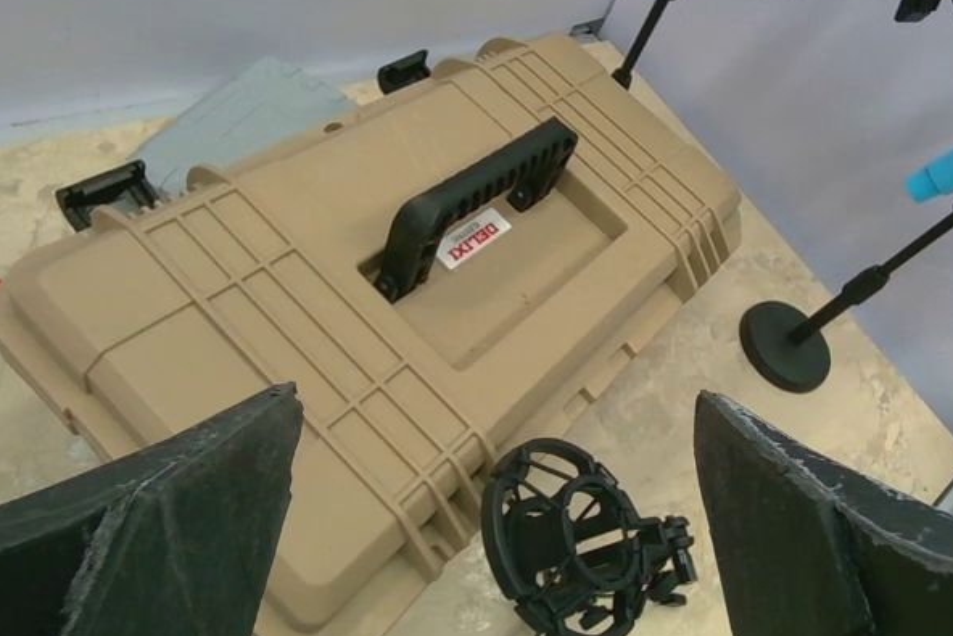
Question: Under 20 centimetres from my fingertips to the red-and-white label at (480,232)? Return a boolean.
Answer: false

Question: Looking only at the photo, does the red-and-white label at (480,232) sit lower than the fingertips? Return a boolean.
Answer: false

